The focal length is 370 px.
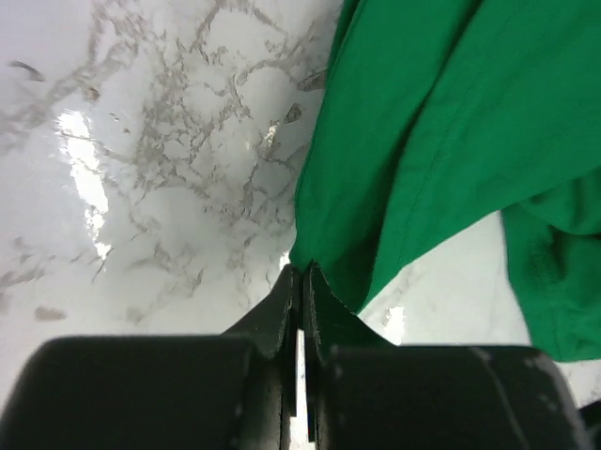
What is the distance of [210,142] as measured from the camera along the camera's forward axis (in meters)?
0.145

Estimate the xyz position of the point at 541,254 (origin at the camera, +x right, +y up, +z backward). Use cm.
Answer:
(14.6, -1.7, -22.5)

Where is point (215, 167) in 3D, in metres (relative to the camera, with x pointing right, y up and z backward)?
(-0.037, 0.024, -0.149)

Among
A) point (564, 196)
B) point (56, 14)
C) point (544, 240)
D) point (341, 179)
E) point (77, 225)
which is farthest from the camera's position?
point (544, 240)

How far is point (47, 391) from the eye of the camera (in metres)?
0.032

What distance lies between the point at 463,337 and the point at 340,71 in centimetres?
18.8

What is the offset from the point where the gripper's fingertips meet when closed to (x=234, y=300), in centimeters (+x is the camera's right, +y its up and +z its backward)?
(-3.2, -1.6, -2.3)

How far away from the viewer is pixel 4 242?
0.132m

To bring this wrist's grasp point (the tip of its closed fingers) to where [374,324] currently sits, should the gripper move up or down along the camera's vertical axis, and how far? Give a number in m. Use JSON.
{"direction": "down", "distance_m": 0.037}

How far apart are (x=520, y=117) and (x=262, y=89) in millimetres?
122

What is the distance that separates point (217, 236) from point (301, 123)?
0.198ft

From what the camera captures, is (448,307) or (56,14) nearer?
(56,14)

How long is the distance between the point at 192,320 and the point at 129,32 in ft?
0.388

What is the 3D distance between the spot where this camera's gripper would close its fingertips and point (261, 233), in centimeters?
2.9

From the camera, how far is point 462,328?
0.238 metres

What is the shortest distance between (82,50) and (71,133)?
2.8 cm

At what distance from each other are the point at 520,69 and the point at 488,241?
0.097m

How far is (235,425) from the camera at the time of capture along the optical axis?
33 mm

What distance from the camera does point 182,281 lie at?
161 millimetres

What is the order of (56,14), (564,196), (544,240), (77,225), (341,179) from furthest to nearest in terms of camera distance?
(544,240)
(564,196)
(341,179)
(77,225)
(56,14)

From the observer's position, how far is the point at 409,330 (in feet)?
0.725

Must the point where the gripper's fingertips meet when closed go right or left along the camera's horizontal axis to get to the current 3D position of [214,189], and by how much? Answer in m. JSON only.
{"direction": "left", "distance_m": 0.036}

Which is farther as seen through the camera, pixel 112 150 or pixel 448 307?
pixel 448 307

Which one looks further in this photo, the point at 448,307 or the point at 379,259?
the point at 448,307

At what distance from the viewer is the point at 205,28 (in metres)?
0.131

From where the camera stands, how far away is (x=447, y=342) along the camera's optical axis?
0.237 metres

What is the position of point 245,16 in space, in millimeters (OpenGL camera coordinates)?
(-22, 78, -134)
